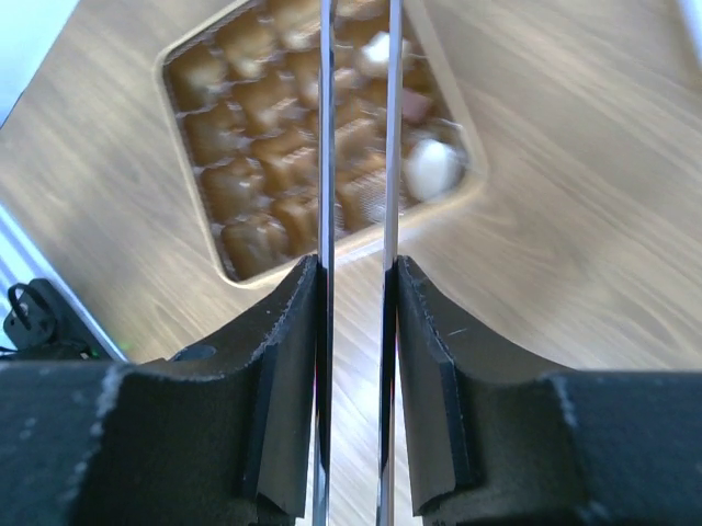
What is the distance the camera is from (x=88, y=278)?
0.394 m

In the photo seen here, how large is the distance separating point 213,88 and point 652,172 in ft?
0.995

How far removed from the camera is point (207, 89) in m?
0.316

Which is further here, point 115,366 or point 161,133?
point 161,133

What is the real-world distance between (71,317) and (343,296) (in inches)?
10.49

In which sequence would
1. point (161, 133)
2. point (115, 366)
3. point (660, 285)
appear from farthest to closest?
point (161, 133) > point (660, 285) > point (115, 366)

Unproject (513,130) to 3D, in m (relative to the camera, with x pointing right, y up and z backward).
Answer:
(0.106, 0.091, -0.287)

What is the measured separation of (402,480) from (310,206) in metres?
0.203

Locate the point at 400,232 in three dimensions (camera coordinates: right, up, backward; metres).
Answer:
(0.032, 0.024, -0.307)

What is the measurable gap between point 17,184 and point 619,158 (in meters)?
0.529

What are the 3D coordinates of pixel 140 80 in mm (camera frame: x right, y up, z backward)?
(-193, 167, -381)

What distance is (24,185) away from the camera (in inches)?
16.59

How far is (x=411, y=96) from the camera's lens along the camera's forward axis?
0.269 metres

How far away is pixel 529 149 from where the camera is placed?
28.4cm

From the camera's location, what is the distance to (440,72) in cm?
24.8

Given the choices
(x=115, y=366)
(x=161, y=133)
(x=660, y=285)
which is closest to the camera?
(x=115, y=366)

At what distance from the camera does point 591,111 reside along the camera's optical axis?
0.273 metres

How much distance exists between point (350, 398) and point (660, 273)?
0.219 metres

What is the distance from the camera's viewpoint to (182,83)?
0.309m

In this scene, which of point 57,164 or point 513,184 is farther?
point 57,164

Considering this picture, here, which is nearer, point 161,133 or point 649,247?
point 649,247

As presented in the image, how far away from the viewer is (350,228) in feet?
0.972

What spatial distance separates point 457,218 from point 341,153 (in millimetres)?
92
